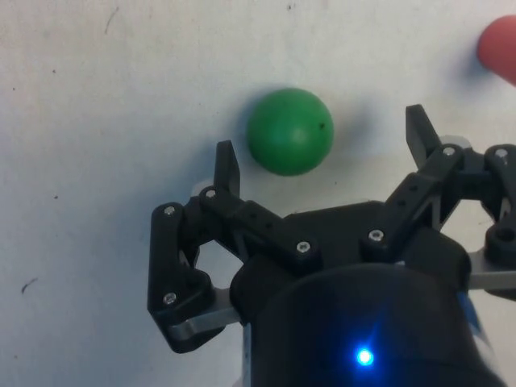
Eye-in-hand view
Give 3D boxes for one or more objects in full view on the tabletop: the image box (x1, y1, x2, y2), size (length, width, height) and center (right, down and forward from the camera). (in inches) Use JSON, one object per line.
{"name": "green ball", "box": [247, 89, 334, 176], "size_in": [1.6, 1.4, 1.5], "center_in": [0.6, -1.3, 9.7]}

